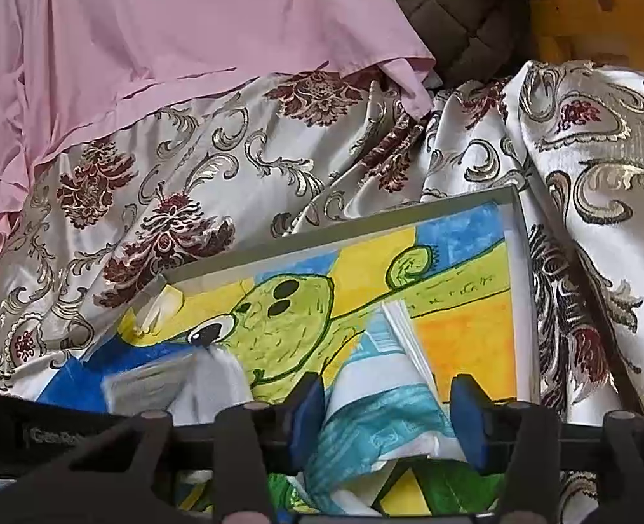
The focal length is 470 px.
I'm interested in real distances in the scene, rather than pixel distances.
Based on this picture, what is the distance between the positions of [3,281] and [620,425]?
692 millimetres

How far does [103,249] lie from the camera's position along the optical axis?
0.549 meters

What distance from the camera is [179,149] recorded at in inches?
24.57

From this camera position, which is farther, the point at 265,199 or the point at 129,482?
the point at 265,199

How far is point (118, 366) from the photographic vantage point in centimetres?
38.4

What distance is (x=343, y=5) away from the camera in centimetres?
61.6

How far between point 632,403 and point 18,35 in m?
1.300

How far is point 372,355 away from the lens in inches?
5.96

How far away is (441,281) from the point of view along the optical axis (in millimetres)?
307

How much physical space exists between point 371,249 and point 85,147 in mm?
585

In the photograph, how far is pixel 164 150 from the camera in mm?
638

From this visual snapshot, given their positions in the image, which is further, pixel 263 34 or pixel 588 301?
pixel 263 34

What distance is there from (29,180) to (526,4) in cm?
95.9

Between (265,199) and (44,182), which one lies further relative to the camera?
(44,182)

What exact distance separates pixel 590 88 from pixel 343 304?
23.8 centimetres

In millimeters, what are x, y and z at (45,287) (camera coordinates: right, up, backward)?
(-354, -29, -526)

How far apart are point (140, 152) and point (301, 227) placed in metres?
0.319

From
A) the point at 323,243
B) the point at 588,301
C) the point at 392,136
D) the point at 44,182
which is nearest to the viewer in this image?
the point at 588,301

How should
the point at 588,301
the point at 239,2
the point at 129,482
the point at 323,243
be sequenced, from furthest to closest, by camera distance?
1. the point at 239,2
2. the point at 323,243
3. the point at 588,301
4. the point at 129,482

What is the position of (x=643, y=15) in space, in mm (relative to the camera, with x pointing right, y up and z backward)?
(271, 222, -300)

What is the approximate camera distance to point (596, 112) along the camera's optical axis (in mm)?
249

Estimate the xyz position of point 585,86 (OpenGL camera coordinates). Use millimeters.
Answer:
(183, 128, -282)

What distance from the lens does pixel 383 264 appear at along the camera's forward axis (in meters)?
0.353
